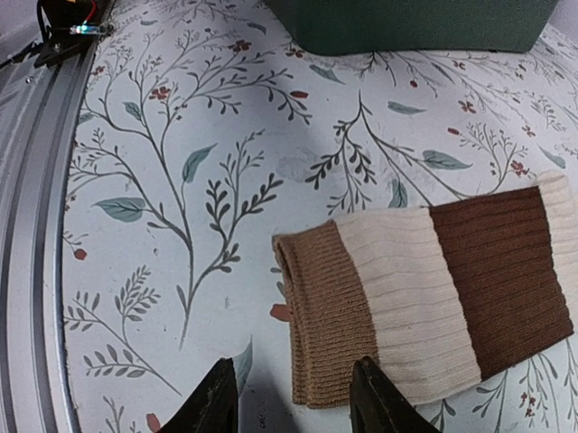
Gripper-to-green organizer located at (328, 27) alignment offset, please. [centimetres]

2.5 cm to the right, 12.5 cm up

